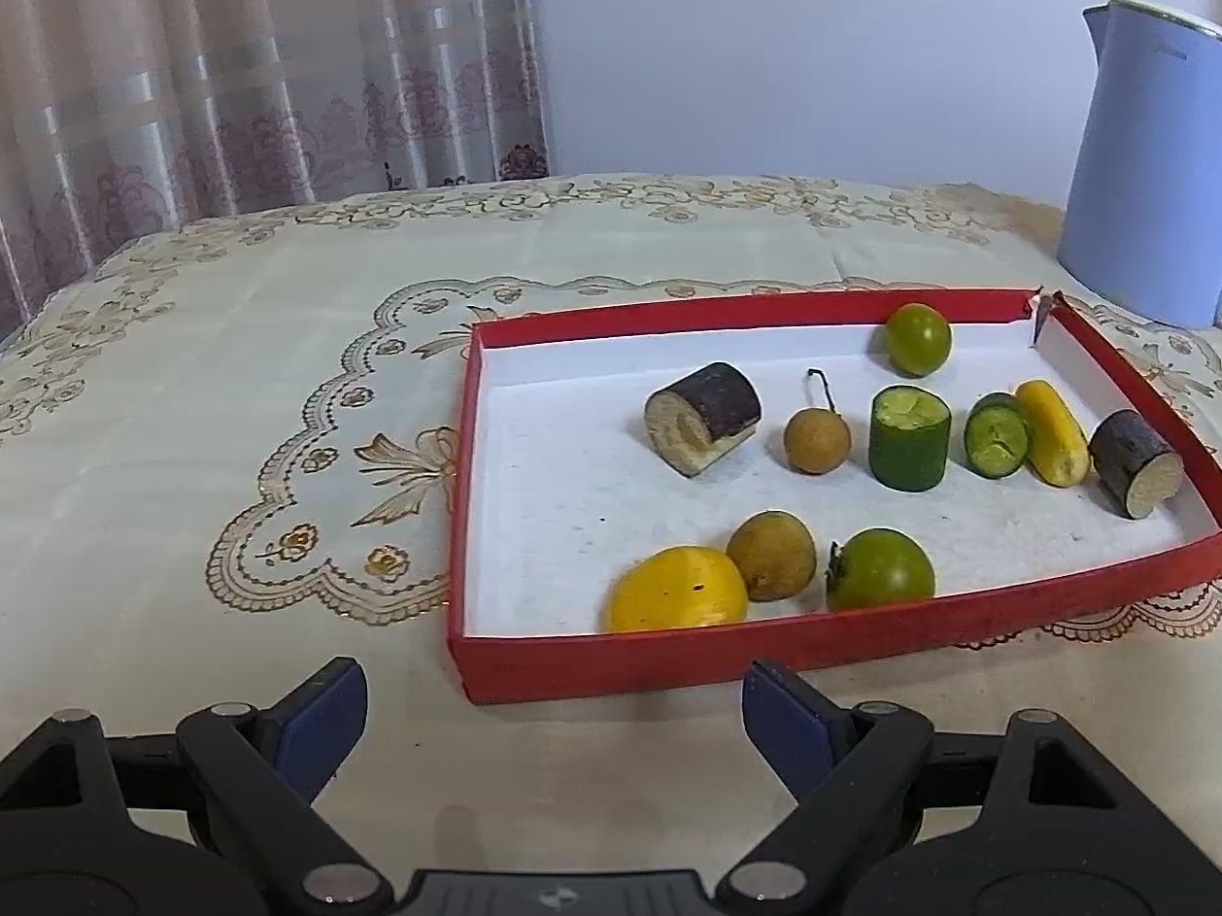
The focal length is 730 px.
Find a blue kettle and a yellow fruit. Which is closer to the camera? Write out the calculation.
Blue kettle: at (1142, 175), depth ≈ 34.7 cm
Yellow fruit: at (684, 587), depth ≈ 21.4 cm
Comparison: 21.4 < 34.7
Closer to the camera: yellow fruit
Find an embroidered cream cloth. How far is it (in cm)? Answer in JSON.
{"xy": [186, 494], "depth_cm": 31.5}
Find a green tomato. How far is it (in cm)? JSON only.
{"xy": [878, 569], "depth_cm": 20.5}
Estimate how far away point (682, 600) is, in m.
0.21
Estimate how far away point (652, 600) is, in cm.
21.7
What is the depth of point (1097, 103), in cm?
36.7
